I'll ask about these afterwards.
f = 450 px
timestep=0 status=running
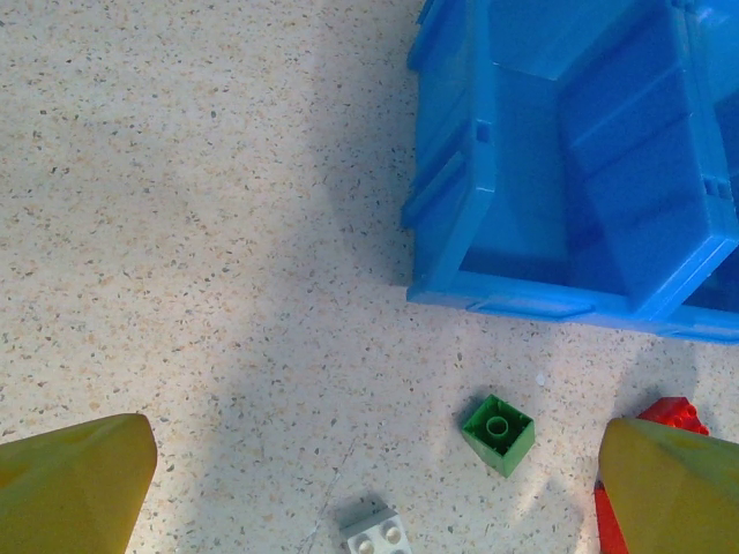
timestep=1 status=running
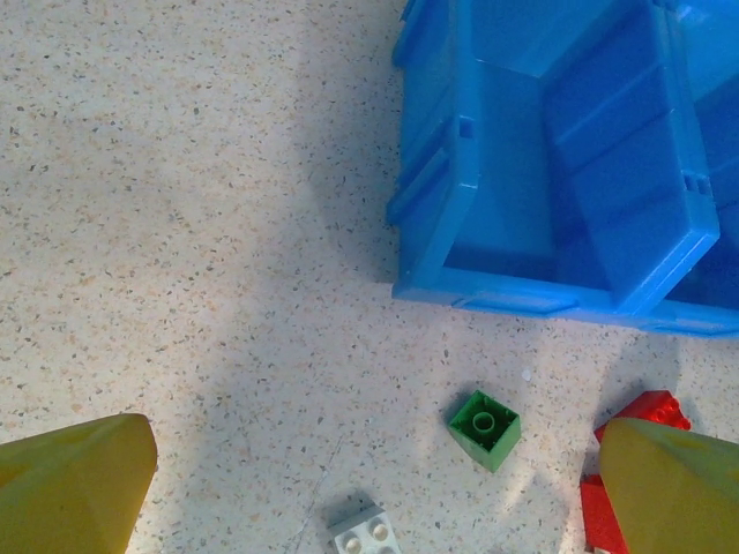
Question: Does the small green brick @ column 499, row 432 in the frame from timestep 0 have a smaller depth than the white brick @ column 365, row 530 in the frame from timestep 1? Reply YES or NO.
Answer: NO

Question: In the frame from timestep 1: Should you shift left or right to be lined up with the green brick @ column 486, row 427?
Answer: right

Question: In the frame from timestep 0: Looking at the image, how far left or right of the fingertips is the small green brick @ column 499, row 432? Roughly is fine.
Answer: 78 mm right

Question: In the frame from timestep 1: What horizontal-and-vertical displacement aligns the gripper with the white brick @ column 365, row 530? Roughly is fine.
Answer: 5 mm left, then 161 mm down

